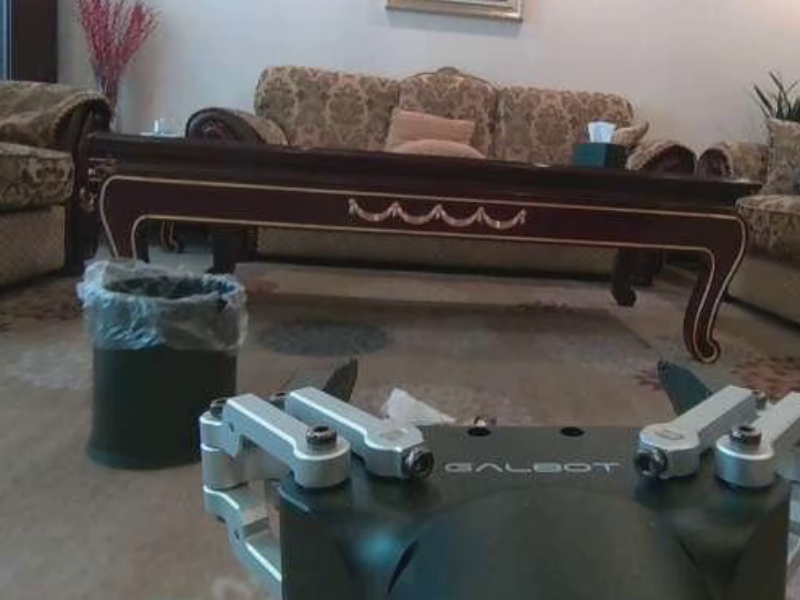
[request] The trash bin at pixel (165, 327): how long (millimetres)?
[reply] 344 millimetres
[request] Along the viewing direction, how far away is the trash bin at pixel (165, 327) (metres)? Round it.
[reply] 0.93 metres
